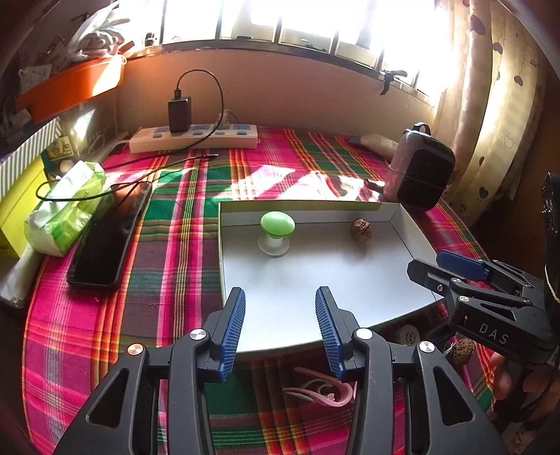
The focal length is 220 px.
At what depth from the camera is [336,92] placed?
0.443 m

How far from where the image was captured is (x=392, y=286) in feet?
0.699

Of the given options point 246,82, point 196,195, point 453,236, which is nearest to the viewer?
point 196,195

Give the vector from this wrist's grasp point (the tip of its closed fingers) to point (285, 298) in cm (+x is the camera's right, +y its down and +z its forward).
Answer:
(0.5, 1.9, 5.6)

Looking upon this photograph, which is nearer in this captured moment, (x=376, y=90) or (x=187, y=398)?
(x=187, y=398)

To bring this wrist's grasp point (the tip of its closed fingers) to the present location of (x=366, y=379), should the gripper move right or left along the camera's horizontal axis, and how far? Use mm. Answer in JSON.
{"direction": "right", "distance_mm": 27}

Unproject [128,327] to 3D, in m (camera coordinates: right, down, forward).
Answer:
(-0.129, 0.076, 0.139)

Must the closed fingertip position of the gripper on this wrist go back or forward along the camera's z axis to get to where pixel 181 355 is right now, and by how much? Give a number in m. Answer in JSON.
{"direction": "back", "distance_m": 0.068}

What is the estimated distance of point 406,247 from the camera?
0.260 meters

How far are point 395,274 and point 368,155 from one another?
1.170 ft

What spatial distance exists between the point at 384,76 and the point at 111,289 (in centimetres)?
70.1

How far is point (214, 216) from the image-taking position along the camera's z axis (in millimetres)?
241

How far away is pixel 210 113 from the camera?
44.0 cm

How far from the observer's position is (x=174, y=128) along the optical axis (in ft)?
1.099

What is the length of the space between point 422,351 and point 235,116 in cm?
50.7

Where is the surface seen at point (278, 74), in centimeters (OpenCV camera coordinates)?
(-0.3, -38.4, 40.0)

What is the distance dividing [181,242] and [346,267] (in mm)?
177

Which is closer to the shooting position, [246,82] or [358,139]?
[246,82]

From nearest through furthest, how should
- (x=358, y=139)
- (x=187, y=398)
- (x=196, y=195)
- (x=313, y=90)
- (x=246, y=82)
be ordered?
(x=187, y=398) < (x=196, y=195) < (x=246, y=82) < (x=313, y=90) < (x=358, y=139)

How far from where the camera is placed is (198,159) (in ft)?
1.074

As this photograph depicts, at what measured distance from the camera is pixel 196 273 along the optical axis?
188 mm

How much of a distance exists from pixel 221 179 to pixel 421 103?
640 millimetres

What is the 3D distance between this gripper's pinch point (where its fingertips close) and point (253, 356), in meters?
0.051

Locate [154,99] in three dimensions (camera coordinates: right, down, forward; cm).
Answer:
(-30.1, -33.3, 37.1)

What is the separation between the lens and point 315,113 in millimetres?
482

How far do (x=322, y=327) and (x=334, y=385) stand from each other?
74mm
